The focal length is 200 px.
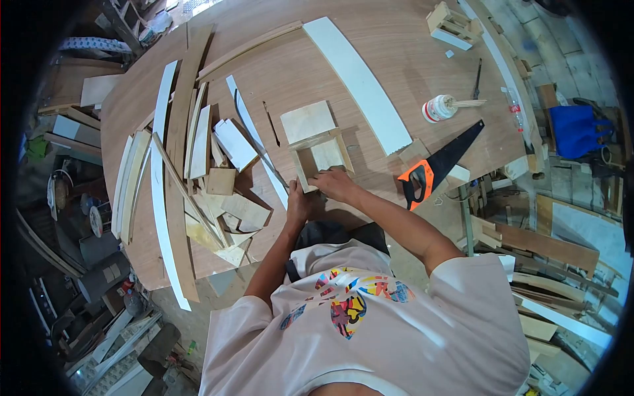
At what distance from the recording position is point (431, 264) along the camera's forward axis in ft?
0.988

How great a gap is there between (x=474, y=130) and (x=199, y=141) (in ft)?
3.443

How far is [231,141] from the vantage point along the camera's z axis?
590 millimetres

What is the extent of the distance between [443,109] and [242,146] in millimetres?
645

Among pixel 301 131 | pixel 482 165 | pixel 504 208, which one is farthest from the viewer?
pixel 504 208

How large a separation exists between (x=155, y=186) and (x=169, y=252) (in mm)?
282

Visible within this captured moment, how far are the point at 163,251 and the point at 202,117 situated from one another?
0.598 metres

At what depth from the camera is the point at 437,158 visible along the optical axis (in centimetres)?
62.9

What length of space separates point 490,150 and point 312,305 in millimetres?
919

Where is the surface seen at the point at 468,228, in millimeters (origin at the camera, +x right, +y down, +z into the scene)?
(1232, 205, 1464)

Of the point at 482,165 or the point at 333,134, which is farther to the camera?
the point at 482,165

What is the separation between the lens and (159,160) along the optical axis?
591 mm

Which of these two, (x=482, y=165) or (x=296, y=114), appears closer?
(x=296, y=114)

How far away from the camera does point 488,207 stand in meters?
1.522

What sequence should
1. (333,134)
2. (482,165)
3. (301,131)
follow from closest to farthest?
1. (333,134)
2. (301,131)
3. (482,165)

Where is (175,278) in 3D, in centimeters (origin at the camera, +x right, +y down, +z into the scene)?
(-68.5, 33.0, 67.9)

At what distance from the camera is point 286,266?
447 mm

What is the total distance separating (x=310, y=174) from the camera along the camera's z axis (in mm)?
612

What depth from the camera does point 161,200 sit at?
24.32 inches

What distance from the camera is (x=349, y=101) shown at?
0.605 m

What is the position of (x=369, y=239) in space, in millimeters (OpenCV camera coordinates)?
(128, 106, 616)

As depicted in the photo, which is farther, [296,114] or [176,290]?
[176,290]

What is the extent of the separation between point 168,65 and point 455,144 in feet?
4.104
